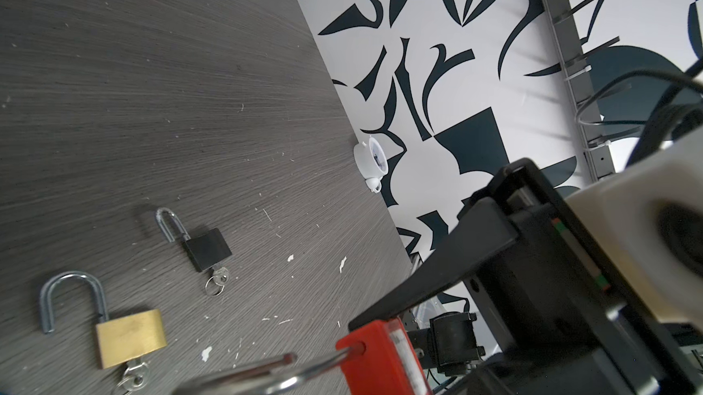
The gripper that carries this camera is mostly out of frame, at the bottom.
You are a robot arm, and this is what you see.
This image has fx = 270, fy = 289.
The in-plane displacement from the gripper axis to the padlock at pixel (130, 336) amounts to 157mm to the left and 52mm down.
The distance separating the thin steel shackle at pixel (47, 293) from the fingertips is 201mm.
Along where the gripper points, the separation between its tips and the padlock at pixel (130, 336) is 72mm.
